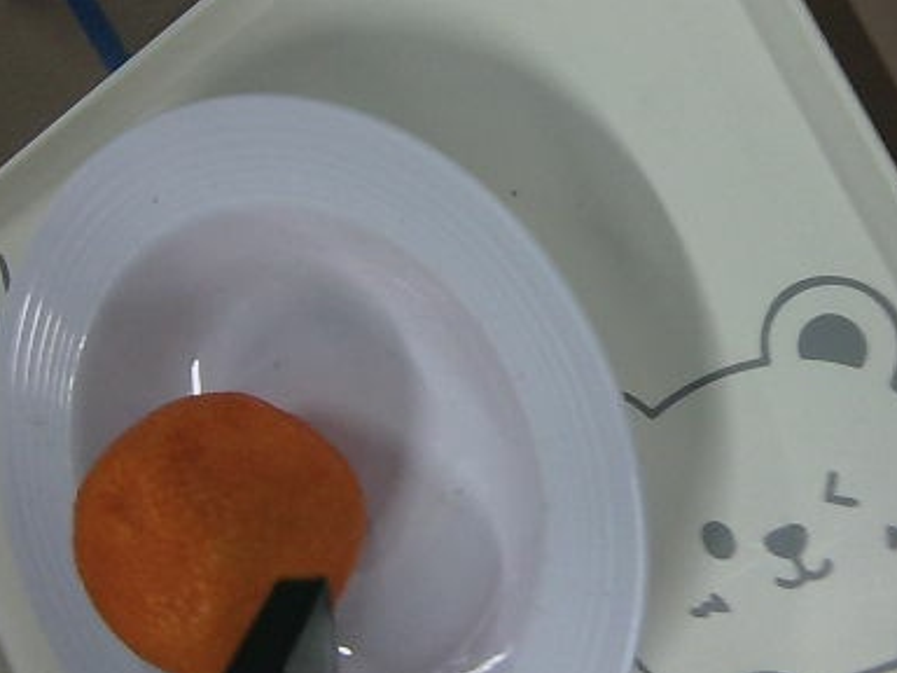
how much to move the arm left or right and up or down so it lines up with the round white plate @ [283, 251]
In centimetres, please. Just the number. Positive means left and up.
Answer: [9.9, 2.6]
Tell me the sideways offset of the orange relative to the end effector. In centimetres, please. Just the number. Count left as positive.
Answer: 10.7
How far forward is the orange, measured from the fingertips along where the gripper points? In centimetres, please. Just the number.
Answer: 12.7
How far in front of the end effector tip, along its axis, is the round white plate? In centimetres, please. Just the number.
Answer: 16.4
